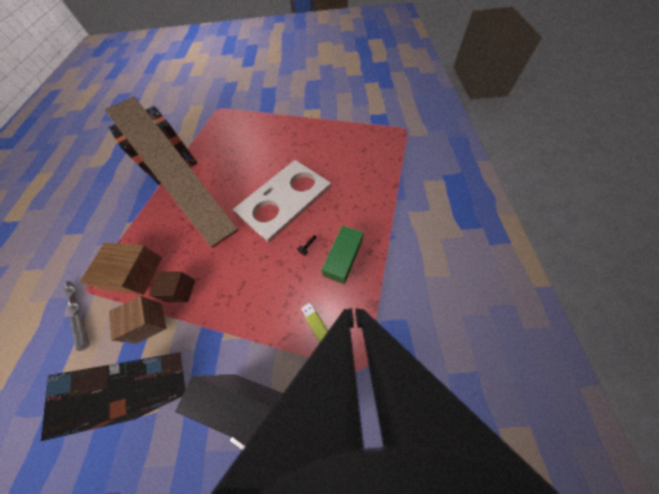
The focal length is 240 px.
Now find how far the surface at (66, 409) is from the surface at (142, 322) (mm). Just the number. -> 80
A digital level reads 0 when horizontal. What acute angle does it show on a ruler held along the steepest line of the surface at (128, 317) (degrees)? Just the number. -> 0
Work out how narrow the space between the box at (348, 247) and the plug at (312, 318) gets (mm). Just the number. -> 36
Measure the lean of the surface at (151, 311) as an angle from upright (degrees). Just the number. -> 0
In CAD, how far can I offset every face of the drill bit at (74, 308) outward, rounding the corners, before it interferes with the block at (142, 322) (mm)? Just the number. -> 49
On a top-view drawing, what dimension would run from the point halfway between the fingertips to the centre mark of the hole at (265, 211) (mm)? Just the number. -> 200
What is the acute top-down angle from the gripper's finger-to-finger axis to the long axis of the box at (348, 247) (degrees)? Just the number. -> 68
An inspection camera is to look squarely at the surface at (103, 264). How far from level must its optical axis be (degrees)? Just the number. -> 90
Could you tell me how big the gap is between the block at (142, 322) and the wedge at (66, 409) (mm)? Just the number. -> 29
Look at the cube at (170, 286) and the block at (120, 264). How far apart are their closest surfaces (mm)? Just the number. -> 29
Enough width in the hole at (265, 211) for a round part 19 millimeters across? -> Yes.
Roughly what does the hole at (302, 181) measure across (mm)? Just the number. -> 38
